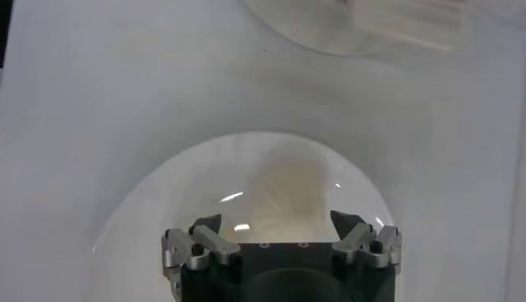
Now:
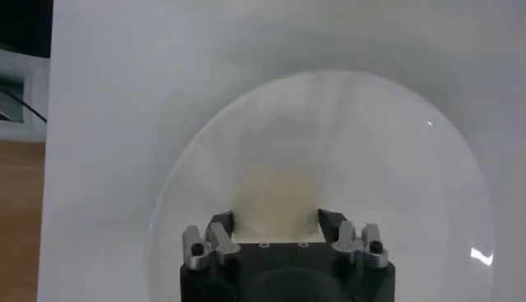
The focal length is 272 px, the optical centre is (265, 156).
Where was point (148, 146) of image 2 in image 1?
[94, 188]
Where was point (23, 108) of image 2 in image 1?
out of view
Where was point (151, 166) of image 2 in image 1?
[96, 206]
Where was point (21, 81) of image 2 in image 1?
out of view
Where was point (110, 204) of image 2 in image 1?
[52, 242]
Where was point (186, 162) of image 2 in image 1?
[129, 205]
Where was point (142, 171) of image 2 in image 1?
[87, 211]
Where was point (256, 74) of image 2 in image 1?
[200, 126]
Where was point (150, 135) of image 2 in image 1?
[97, 178]
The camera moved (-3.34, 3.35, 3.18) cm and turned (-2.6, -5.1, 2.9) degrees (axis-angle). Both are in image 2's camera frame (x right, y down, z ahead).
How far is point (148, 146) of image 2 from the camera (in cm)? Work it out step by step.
Same point in image 1: (94, 188)
Lens distortion: small
Without the rotation = (94, 188) rotated by (2.6, 5.1, -2.9) degrees = (128, 182)
Parallax in y = 182 − 146 = 36 px
Pixels from centre = 182 − 156 = 26 px
Depth = (focal length × move down − pixels from centre × move ahead) ÷ parallax = (272 × 3.35 − 26 × 3.18) ÷ 36 = (911.2 − 82.68) ÷ 36 = 828.52 ÷ 36 = 23.0 cm
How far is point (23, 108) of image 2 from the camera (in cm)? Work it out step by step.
Same point in image 1: out of view, so can't triangulate
Depth by eye ≈ 66.6 cm
